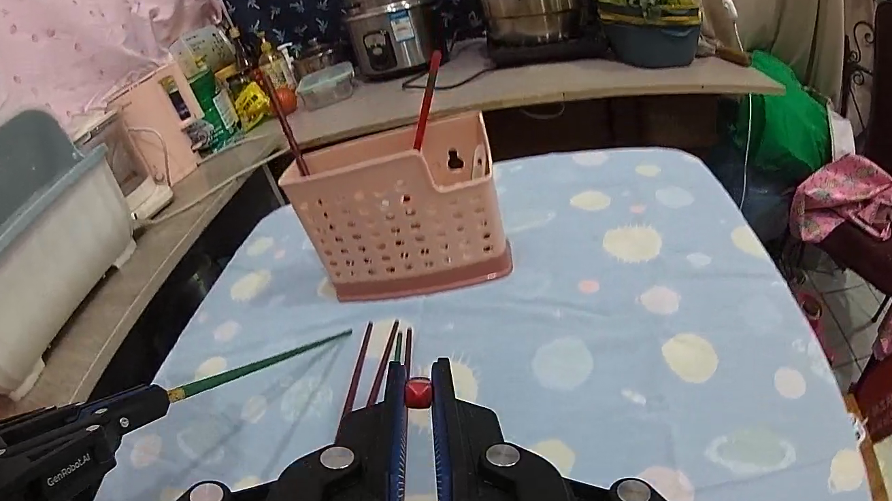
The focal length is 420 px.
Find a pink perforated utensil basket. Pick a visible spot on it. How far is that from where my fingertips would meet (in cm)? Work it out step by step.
Where the fingertips would meet: at (423, 387), depth: about 12.9 cm
Pink perforated utensil basket: at (396, 221), depth: about 36.4 cm
Forward = object depth - fingertip depth = 36.4 - 12.9 = 23.5 cm
Right of the fingertips: about -2.2 cm
Down from the fingertips: about -8.0 cm
Distance = sqrt(forward^2 + right^2 + down^2) = sqrt(23.5^2 + (-2.2)^2 + (-8.0)^2) = 24.9 cm
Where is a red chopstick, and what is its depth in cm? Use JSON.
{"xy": [434, 64], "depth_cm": 33.7}
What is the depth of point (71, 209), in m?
0.428
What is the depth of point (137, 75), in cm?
82.0
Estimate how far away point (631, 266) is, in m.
0.357
